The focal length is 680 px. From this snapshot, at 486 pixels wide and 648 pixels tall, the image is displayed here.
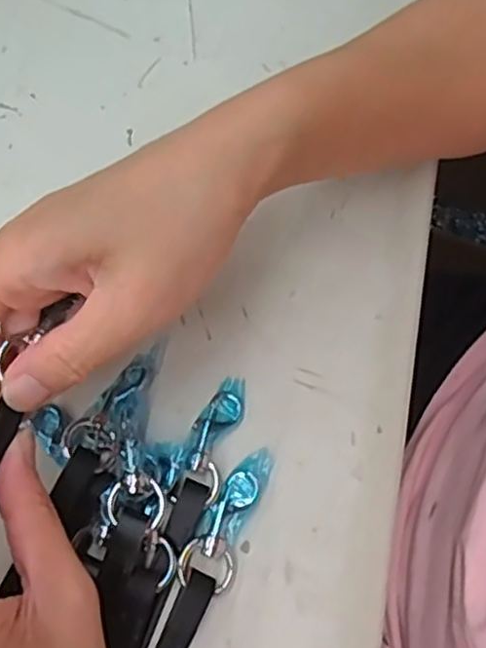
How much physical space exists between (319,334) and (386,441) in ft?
0.175

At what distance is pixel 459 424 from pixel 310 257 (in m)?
0.168

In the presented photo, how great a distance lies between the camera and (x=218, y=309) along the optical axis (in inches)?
12.08

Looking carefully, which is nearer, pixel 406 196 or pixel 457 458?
pixel 406 196

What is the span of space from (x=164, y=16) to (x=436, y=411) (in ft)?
0.961

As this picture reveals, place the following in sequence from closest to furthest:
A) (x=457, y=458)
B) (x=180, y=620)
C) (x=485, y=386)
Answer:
(x=180, y=620)
(x=457, y=458)
(x=485, y=386)

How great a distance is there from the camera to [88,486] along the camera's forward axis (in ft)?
0.908

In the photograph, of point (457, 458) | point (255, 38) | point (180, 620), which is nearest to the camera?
point (180, 620)

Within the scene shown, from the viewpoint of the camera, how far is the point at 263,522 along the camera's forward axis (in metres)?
0.285

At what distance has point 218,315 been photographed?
1.005 feet

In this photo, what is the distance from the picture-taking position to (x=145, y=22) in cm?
35.2

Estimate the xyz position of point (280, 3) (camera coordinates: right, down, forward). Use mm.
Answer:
(20, -173, 363)

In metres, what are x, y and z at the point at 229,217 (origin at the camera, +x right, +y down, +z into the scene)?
(-0.005, -0.037, 0.236)

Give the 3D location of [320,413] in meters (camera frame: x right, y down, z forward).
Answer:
(0.033, 0.038, 0.298)

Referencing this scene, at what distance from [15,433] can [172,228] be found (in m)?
0.095

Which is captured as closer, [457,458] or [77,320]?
[77,320]

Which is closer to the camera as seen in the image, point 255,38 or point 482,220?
point 255,38

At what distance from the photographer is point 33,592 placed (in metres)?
0.218

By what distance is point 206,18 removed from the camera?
1.164 ft

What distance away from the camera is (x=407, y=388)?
30.1 centimetres

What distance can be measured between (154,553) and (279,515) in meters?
0.053

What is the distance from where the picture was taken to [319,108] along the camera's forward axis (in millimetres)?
252

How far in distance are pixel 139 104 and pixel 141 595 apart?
0.738 ft
